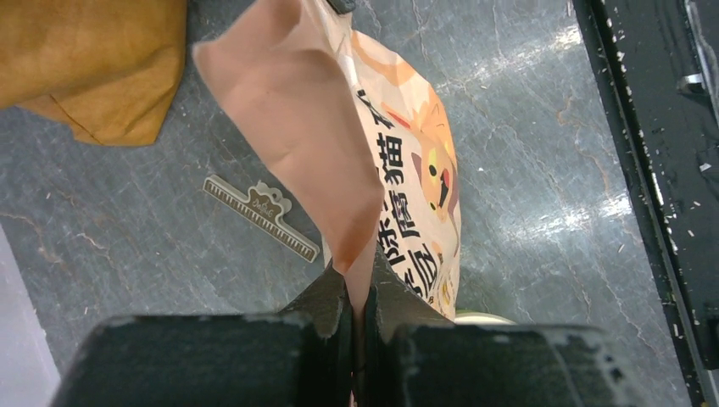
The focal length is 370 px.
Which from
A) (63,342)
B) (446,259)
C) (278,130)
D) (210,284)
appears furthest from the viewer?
(63,342)

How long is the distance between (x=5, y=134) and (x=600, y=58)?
0.673 meters

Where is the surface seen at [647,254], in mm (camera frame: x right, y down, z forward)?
(273, 49, 351)

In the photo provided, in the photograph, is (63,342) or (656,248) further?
(63,342)

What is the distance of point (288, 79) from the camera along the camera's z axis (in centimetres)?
8.8

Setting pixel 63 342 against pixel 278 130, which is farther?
pixel 63 342

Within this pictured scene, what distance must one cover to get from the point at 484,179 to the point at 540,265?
104mm

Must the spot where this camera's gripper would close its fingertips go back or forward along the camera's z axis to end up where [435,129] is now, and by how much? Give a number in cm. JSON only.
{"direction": "forward", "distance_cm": 12.4}

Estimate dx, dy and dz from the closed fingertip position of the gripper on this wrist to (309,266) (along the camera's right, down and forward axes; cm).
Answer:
(-5.9, 5.0, 25.4)

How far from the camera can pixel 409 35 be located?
0.363 meters

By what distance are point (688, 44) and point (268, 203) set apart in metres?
0.423

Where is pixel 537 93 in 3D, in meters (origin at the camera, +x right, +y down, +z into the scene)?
(0.166, -0.107, 0.351)

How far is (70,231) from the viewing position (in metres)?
0.446

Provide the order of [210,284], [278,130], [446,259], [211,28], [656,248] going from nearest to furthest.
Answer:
[278,130] → [446,259] → [656,248] → [211,28] → [210,284]

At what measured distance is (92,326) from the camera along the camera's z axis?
454mm

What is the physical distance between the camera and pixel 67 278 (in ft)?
1.488

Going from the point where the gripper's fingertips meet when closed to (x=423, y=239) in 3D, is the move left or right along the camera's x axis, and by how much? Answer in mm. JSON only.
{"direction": "right", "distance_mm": 34}

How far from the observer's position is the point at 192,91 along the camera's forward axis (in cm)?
40.4

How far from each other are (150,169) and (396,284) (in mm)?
418

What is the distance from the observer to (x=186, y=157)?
16.26 inches

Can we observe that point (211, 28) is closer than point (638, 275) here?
No

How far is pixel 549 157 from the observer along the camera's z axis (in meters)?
0.355

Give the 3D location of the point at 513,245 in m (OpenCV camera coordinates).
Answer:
(0.149, 0.042, 0.369)

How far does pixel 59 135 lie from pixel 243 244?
26.4 centimetres

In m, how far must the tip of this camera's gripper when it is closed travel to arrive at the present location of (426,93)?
0.162

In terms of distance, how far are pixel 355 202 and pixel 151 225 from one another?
417 mm

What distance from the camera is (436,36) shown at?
1.180ft
